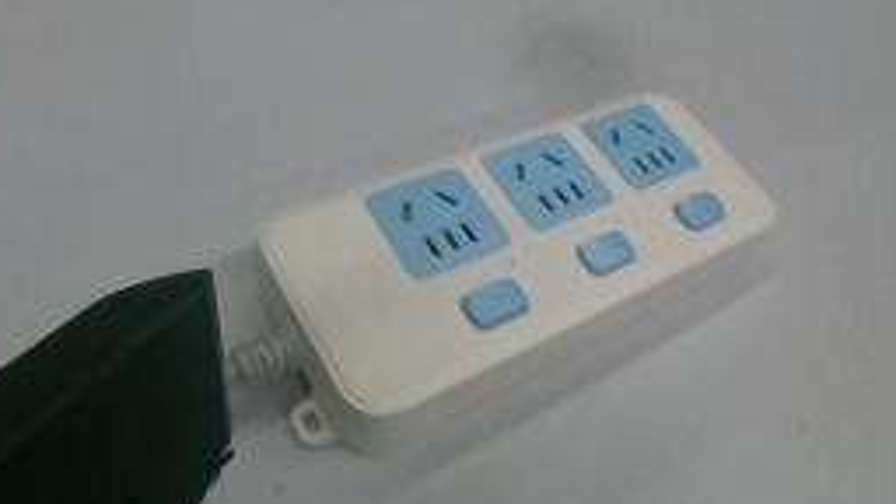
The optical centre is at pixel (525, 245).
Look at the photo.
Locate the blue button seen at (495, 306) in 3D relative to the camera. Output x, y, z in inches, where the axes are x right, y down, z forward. (-0.3, 0.7, 8.5)
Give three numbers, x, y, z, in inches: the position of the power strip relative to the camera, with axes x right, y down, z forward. (-0.9, 0.3, 8.7)
